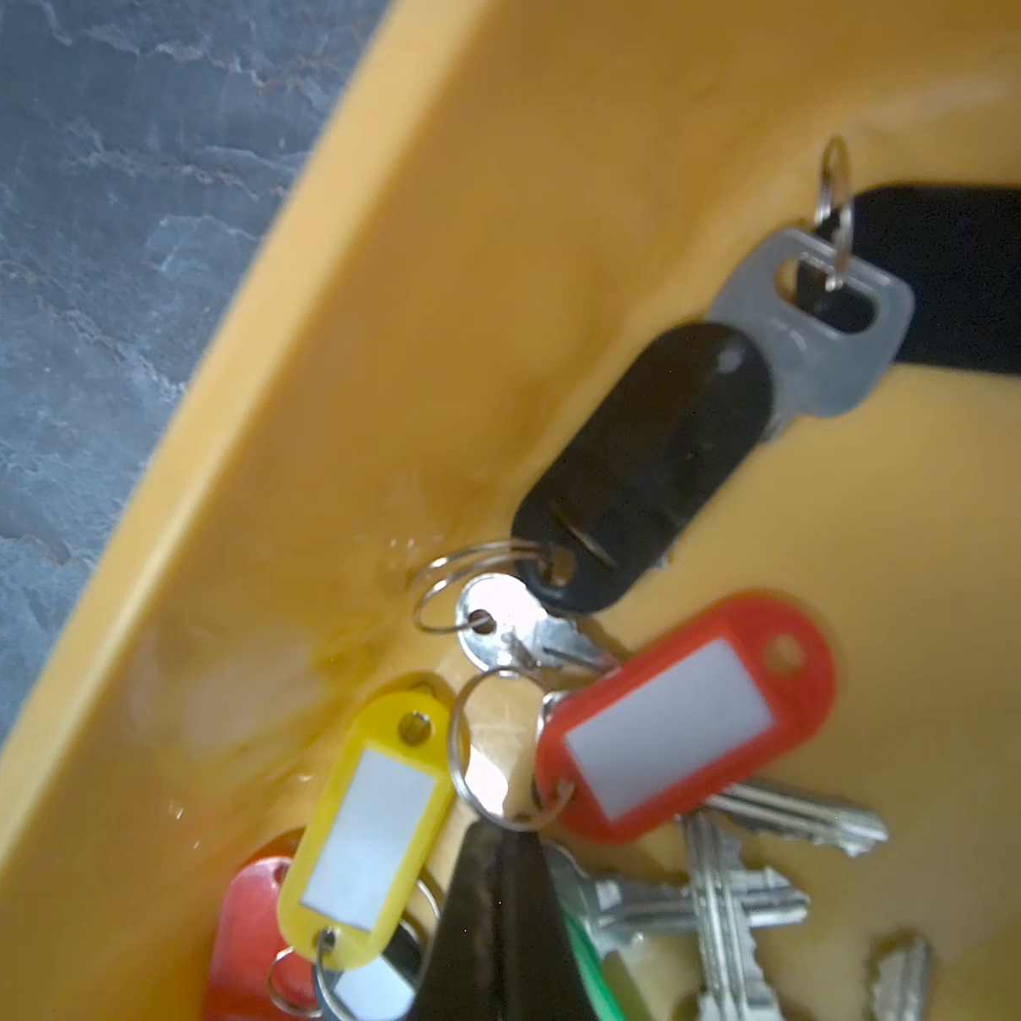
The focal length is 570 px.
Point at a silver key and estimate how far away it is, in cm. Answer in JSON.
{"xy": [732, 980], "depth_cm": 9.0}
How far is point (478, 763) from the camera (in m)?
0.104
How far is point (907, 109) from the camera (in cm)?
8.0
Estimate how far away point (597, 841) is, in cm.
9.8
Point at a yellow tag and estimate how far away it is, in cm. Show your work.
Location: (387, 795)
Endpoints: (329, 929), (431, 696)
Span in the image = √((431 − 329)² + (929 − 696)²) = 254 px
Physical span ≈ 4.4 cm
Depth = focal length × physical span ÷ span in the image = 570 × 4.4 ÷ 254 = 9.9 cm
